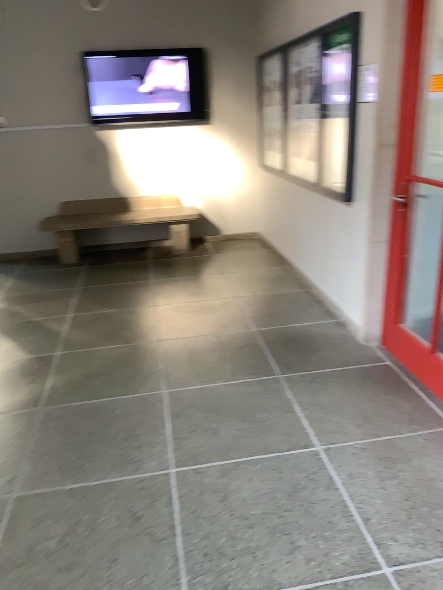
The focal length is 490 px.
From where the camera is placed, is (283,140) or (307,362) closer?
(307,362)

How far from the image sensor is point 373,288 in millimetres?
3090

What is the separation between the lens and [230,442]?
7.81ft

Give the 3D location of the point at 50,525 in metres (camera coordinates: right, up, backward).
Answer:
(-0.68, -0.92, -1.95)

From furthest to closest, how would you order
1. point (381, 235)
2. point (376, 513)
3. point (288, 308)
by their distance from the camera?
point (288, 308), point (381, 235), point (376, 513)

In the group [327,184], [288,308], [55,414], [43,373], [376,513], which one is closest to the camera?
[376,513]

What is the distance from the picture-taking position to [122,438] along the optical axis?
96.7 inches

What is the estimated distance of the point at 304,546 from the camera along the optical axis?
1.80 m

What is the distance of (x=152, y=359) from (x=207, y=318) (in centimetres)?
71

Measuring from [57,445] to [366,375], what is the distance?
174 cm

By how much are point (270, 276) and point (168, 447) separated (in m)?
2.53

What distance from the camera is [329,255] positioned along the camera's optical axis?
3736 mm

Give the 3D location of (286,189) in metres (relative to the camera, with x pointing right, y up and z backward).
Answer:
(0.60, 0.99, -4.68)

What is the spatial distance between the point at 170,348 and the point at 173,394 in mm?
592

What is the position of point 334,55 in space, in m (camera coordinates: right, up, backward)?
(0.74, 1.57, -3.26)

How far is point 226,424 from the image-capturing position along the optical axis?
8.27ft

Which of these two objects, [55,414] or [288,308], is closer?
[55,414]

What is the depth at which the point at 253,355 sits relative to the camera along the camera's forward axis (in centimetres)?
320

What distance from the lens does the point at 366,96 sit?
111 inches

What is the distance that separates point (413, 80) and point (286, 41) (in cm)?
207

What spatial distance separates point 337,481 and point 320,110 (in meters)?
2.59

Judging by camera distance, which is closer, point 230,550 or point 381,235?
point 230,550

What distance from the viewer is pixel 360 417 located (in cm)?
251
